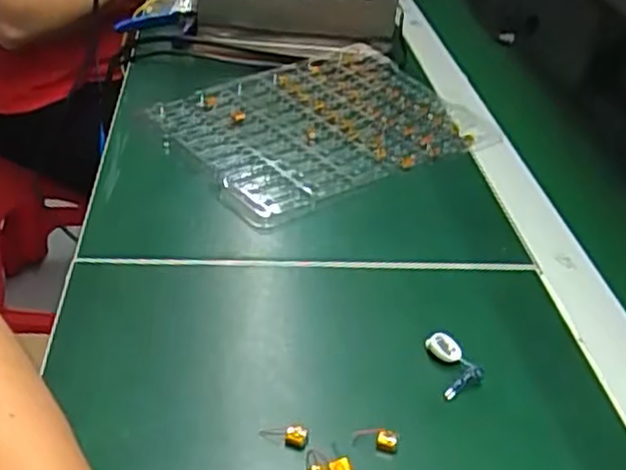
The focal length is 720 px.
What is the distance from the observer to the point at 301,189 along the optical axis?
0.527m

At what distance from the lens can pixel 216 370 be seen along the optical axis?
1.242 ft

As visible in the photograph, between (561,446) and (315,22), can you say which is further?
(315,22)

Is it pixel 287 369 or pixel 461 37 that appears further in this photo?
pixel 461 37

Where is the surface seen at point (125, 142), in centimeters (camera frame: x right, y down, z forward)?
(-15.0, -7.4, 57.7)

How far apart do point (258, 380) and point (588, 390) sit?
7.05 inches

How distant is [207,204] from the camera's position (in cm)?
50.3

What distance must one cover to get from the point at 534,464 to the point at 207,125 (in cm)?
37.3

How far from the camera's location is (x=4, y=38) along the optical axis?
891mm

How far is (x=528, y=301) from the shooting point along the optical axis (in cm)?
45.2

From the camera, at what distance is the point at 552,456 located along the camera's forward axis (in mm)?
356

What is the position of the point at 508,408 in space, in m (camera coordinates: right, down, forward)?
(0.101, 0.090, 0.377)

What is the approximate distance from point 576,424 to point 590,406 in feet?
0.064

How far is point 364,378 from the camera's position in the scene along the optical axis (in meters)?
0.385

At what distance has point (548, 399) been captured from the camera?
0.386 meters

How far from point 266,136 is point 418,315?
0.231m

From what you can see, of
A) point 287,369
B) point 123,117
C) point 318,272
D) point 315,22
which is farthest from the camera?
point 315,22

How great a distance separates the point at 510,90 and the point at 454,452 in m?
0.690

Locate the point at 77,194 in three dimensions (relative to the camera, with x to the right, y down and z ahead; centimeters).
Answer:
(-37.7, -6.4, 114.8)

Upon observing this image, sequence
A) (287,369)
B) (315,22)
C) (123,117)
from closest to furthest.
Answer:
(287,369) → (123,117) → (315,22)

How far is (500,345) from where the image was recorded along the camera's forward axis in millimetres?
413

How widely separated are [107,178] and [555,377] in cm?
32.9

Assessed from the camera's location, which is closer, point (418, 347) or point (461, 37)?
point (418, 347)
